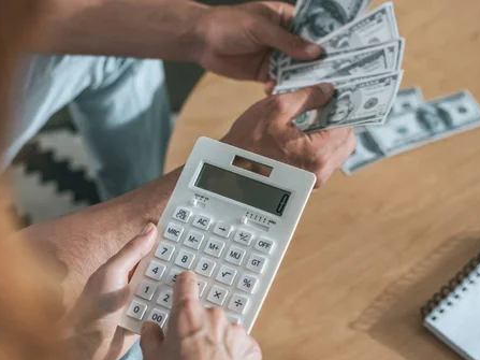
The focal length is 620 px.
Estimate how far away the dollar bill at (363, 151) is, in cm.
83.0
